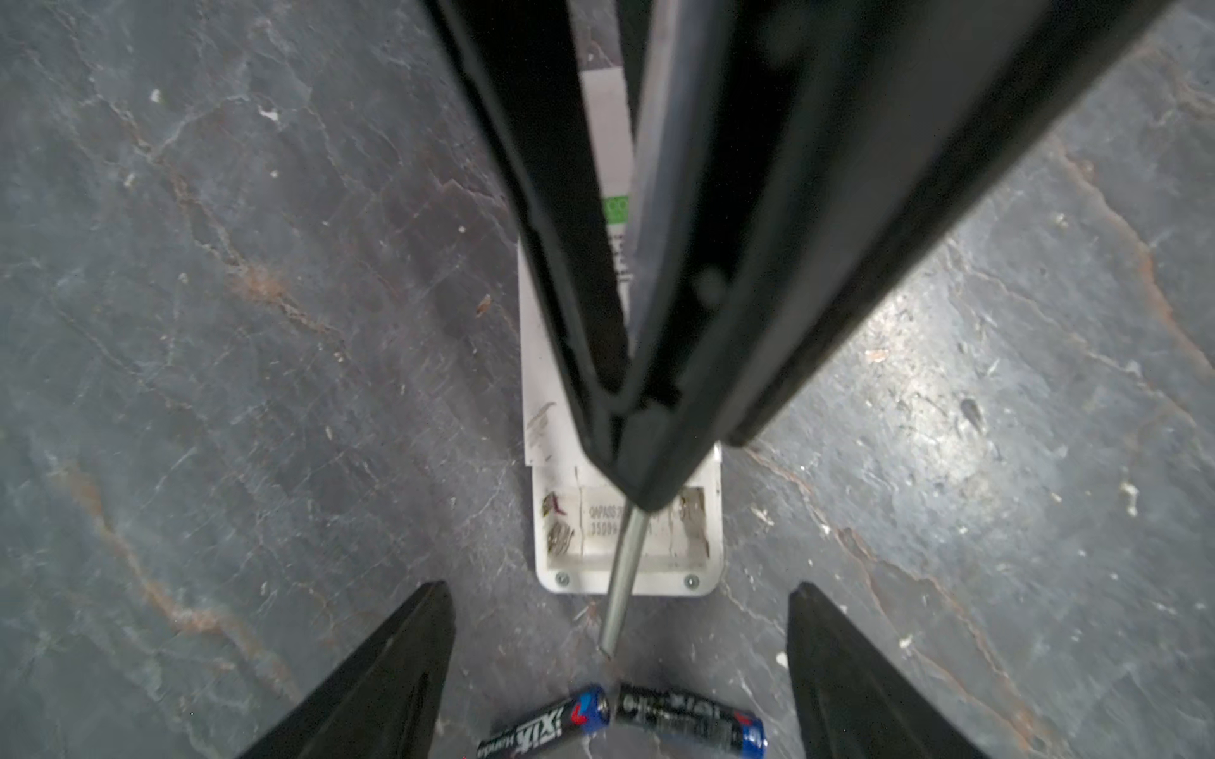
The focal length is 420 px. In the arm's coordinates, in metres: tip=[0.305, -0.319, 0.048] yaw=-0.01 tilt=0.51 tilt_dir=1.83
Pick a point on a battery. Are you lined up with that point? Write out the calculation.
Battery: at (579, 715)
Where the gripper would land: (625, 563)
Error right in the image ≈ -0.015 m
Error up in the image ≈ -0.046 m
Image right, in the arm's axes = (cos(yaw), sin(yaw)) = (cos(-0.01), sin(-0.01)) = (1.000, -0.010)
Image up, in the arm's axes = (-sin(yaw), cos(yaw)) = (0.010, 1.000)
Move = error right × image right + error up × image up = -0.015 × (1.000, -0.010) + (-0.046) × (0.010, 1.000) = (-0.015, -0.046) m
Goal = tip + move = (0.305, -0.319) + (-0.015, -0.046) = (0.290, -0.365) m
Length of the move = √((-0.015)² + (-0.046)²) = 0.048 m
Lined up (within 0.02 m)? 0.048 ≥ 0.02, so no
